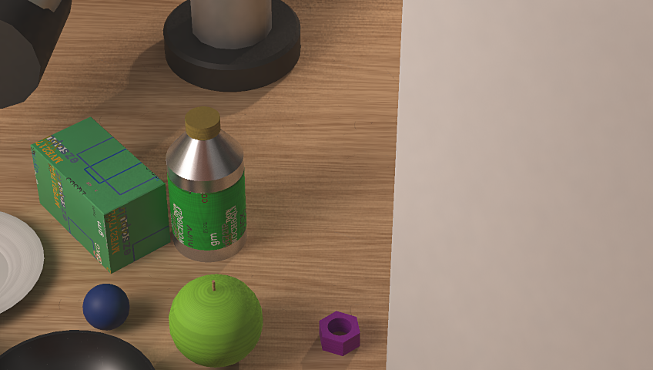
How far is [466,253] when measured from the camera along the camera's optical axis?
2.916 ft

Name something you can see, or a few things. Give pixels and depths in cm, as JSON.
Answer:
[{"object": "bottle", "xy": [206, 189], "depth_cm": 130.9}, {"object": "ball", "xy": [105, 307], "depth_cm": 127.8}]

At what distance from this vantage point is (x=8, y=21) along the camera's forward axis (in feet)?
4.37

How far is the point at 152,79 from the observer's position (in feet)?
5.14

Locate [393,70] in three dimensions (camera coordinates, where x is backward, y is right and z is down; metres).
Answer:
(-1.580, 0.069, -0.119)

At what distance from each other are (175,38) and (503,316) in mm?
772

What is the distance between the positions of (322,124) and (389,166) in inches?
3.57

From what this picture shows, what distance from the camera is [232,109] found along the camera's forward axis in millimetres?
1531

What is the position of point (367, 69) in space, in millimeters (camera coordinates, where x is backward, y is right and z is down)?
(-1580, 43, -119)

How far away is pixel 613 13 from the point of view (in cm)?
67.0

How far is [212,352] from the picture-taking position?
123.3 cm

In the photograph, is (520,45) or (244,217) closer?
(520,45)

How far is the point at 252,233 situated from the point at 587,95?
71.6 centimetres

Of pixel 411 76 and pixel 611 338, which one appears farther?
pixel 411 76

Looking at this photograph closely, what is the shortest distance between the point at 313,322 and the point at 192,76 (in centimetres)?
35.1

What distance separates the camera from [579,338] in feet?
2.60

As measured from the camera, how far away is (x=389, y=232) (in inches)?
55.02

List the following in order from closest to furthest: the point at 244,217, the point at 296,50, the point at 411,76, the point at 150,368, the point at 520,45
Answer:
1. the point at 520,45
2. the point at 411,76
3. the point at 150,368
4. the point at 244,217
5. the point at 296,50
